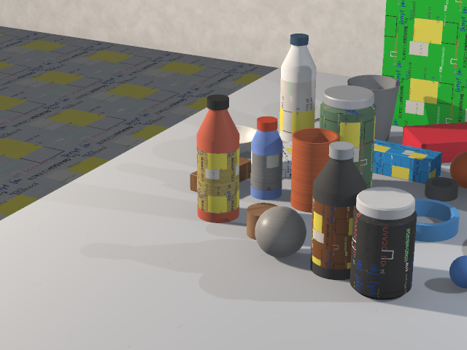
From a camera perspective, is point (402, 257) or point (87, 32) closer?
point (402, 257)

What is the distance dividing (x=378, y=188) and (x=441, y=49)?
22.31 inches

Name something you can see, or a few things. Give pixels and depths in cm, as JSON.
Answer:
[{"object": "jar", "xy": [383, 243], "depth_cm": 124.7}, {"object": "ball", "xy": [280, 232], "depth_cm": 134.8}]

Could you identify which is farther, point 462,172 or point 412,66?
point 412,66

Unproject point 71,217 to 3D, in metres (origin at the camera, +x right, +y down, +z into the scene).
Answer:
(-0.229, 0.060, 1.502)

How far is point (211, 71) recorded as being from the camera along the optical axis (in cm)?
437.0

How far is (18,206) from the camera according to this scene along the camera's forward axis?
308.7cm

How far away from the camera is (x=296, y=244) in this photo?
1359mm

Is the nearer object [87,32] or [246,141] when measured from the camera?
[246,141]

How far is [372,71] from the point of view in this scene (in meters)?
4.22

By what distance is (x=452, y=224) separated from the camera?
1.43 metres

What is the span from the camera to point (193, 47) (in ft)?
15.03

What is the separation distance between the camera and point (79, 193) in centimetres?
158.2

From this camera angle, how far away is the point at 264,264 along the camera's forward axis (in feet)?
4.49

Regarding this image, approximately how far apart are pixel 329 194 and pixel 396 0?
610 millimetres

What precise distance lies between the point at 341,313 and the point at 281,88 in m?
0.60

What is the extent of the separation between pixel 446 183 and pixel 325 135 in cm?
20.3

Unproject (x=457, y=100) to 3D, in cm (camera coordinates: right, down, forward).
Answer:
(37.8, -12.5, 179.9)
